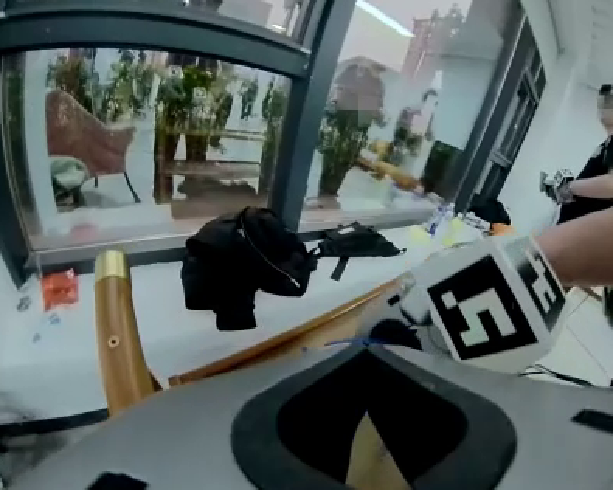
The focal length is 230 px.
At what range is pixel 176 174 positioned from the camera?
0.70 metres

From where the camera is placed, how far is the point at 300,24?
1.726ft

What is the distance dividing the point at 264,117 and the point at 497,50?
5.832ft

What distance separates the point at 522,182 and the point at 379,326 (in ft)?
8.94

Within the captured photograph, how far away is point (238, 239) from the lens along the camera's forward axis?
0.70m

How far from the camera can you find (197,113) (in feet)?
2.04

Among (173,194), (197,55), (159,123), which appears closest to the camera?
(197,55)

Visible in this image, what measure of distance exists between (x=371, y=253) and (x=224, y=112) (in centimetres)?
77.4

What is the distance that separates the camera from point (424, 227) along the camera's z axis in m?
1.38

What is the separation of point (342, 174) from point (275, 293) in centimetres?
63.0

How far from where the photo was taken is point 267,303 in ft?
2.31

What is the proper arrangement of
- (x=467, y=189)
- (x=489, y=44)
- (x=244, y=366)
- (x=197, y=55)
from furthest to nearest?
(x=467, y=189)
(x=489, y=44)
(x=197, y=55)
(x=244, y=366)

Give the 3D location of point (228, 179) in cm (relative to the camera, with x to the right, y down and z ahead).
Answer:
(-27.1, -22.2, 79.5)

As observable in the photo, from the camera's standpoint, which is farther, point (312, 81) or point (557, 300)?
point (312, 81)

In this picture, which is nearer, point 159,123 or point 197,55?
point 197,55

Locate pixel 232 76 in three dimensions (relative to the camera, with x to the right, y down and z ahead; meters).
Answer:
(-0.236, -0.477, 0.593)

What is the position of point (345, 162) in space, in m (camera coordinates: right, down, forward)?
(0.167, -0.378, 1.015)

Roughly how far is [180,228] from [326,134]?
2.105ft

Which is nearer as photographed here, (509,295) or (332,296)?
(509,295)

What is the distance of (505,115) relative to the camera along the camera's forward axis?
1243mm

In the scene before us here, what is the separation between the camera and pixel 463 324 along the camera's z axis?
0.361 ft

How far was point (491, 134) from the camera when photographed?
136.3 cm

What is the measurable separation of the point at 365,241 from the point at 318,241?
0.667 feet
